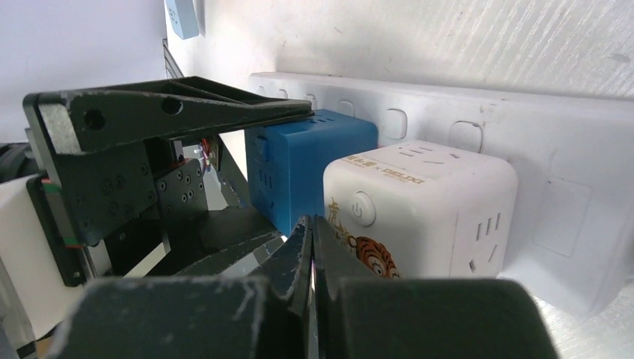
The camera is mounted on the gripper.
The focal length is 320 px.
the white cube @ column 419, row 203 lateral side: Right
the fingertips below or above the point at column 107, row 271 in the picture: Above
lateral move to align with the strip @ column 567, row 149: 8.9 centimeters to the right
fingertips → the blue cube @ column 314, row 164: 3.2 centimeters
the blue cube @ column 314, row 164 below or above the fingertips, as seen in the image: Above
